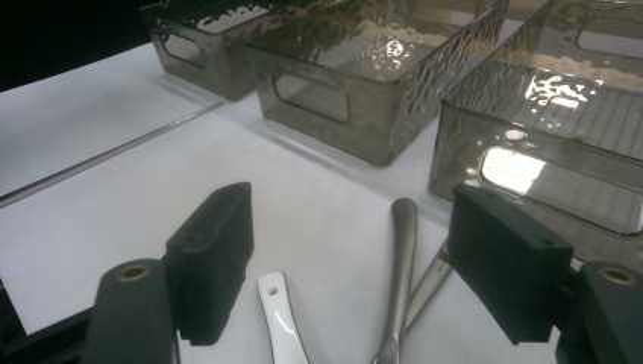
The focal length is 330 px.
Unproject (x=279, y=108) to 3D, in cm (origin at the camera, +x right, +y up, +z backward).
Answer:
(-4.0, 7.1, -31.8)

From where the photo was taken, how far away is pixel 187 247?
0.217ft

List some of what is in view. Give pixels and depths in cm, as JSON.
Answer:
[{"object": "white spoon", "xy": [279, 322], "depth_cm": 18.1}]

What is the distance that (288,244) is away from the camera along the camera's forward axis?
0.226m

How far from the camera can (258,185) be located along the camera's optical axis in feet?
0.890

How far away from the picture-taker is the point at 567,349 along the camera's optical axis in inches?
2.52

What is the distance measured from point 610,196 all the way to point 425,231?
0.456 feet

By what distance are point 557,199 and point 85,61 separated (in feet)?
2.218

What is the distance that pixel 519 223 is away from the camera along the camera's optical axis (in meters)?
0.076

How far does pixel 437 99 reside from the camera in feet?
0.996

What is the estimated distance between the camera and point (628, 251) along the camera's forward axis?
176 millimetres

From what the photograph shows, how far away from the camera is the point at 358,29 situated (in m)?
0.419

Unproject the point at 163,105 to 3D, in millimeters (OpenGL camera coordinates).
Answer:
(-182, 88, -379)

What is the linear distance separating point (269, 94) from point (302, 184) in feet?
0.339

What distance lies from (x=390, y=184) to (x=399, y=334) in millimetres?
120

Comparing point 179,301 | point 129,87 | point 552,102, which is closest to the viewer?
point 179,301

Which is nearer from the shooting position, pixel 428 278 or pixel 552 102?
pixel 428 278

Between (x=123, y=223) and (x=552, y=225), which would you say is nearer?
(x=552, y=225)
